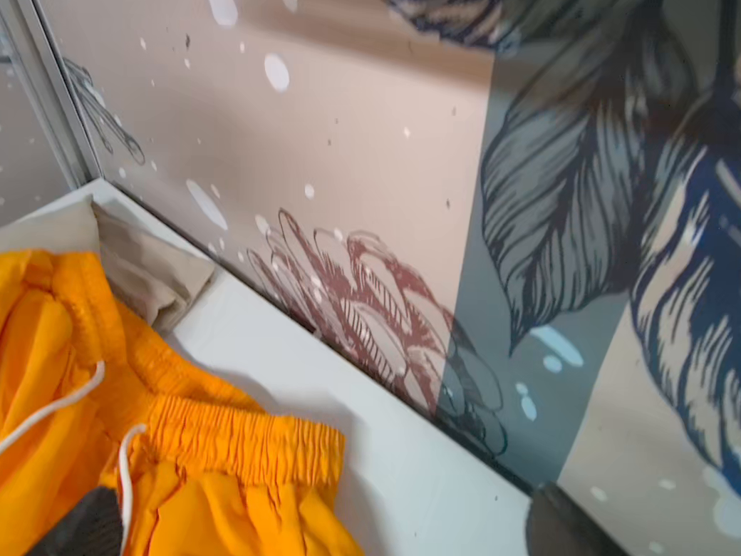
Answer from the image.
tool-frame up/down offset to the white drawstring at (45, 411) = 6in down.
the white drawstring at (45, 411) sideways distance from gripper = 7in left.
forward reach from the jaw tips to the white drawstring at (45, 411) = 7in.
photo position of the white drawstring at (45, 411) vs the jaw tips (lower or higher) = Higher.
